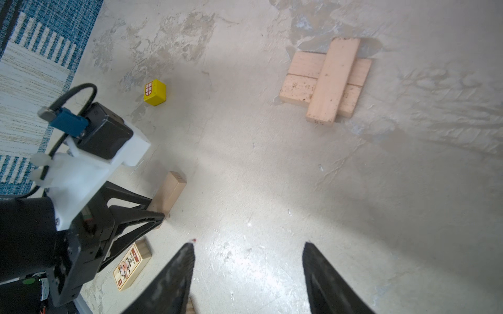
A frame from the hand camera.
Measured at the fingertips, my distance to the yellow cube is 27.1 cm.
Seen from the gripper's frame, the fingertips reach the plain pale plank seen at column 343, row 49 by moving 8.9 cm to the right, 9.5 cm up and 12.2 cm forward.
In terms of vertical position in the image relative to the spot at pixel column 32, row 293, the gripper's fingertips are further up.
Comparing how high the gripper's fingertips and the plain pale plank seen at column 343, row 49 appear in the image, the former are lower.
